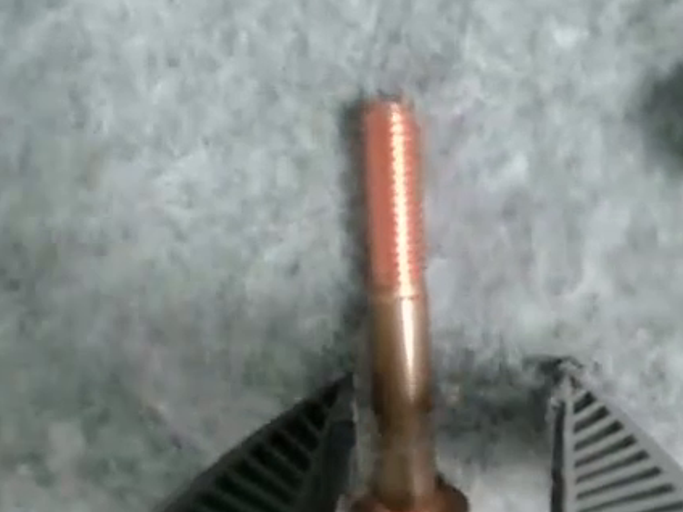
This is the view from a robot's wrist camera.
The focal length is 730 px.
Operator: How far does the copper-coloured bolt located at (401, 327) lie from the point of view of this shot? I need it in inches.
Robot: 4.6 inches.
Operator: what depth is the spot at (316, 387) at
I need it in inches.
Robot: 5.1 inches.
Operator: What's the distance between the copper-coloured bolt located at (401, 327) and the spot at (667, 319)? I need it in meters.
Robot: 0.043 meters.
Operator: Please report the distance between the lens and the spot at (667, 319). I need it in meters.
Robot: 0.113 meters.
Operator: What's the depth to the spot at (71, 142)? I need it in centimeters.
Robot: 13.4 centimeters.
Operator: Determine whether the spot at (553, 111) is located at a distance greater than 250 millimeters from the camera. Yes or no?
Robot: No.
